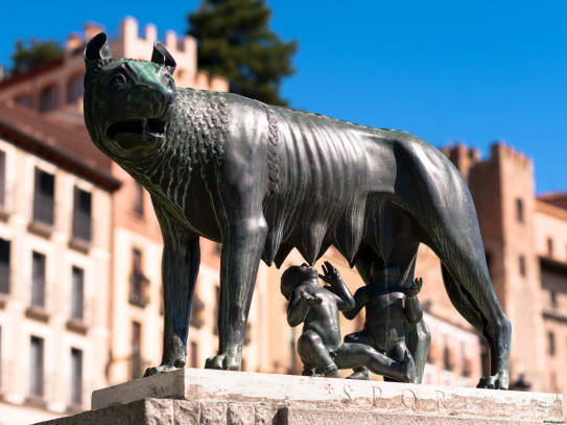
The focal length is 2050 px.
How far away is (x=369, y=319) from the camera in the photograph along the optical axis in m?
12.8

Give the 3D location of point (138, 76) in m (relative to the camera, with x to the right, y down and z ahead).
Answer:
(-0.80, -0.75, 11.35)

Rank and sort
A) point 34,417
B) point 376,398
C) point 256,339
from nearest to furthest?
1. point 376,398
2. point 34,417
3. point 256,339

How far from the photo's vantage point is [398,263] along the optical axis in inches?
524

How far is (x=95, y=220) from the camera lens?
6525 cm

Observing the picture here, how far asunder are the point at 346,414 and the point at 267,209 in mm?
1659

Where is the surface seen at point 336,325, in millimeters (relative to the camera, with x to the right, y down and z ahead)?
(321, 679, 12360)

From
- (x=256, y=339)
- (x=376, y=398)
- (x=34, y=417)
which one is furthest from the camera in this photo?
(x=256, y=339)

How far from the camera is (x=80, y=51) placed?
75953 mm

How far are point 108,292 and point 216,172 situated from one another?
53.2 meters

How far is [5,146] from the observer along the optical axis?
5994 cm

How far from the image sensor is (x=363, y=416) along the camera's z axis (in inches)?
434

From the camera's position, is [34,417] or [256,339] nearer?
[34,417]

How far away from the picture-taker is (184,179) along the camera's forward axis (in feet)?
38.6

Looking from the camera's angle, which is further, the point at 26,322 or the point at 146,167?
the point at 26,322

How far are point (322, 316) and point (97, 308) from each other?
51161 mm

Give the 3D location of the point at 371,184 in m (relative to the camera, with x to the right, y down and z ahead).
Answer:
(0.55, -0.18, 12.89)

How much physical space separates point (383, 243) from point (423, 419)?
204cm

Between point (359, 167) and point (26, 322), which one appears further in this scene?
point (26, 322)

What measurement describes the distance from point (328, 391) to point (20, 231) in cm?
4915

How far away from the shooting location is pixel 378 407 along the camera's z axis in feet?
37.1

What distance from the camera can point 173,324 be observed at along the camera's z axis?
12248mm

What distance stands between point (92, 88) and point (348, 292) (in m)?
2.29
